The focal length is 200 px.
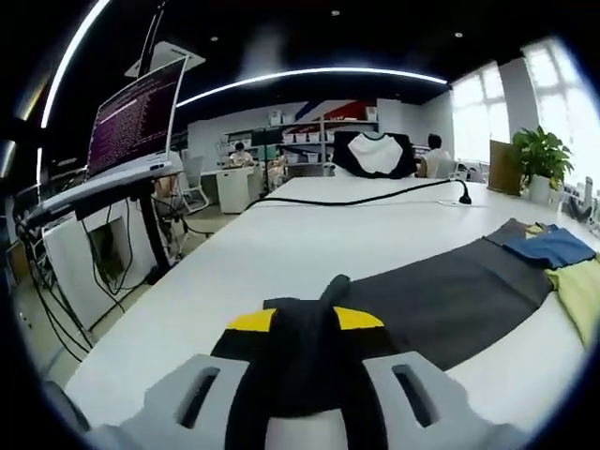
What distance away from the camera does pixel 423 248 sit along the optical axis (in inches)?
7.78

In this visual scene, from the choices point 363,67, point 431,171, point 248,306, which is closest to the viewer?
point 248,306

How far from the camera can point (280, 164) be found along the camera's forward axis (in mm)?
4287

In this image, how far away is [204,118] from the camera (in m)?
4.989

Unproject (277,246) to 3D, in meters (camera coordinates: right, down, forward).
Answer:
(-0.035, 0.028, 0.230)

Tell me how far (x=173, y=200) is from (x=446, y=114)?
513.2 centimetres

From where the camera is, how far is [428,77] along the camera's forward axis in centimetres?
245.8

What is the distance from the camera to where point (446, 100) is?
2.909 meters

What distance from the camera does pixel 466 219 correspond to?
10.92 inches

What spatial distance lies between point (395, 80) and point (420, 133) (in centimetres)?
160.9

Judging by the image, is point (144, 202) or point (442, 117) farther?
point (442, 117)

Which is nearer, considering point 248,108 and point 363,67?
point 363,67

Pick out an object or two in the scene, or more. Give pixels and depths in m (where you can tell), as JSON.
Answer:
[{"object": "monitor", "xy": [136, 116]}, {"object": "long dark grey sleeve", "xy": [445, 295], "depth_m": 0.118}, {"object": "black cable", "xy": [375, 199]}, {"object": "white table", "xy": [281, 244], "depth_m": 0.236}]

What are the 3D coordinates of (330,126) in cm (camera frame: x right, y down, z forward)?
(59.5, -245.6, 457.6)

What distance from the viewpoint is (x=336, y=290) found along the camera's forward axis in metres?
0.141

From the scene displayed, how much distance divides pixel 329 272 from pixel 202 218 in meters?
3.465

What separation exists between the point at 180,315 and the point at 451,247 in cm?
28.2

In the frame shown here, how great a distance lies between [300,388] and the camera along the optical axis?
0.066 meters
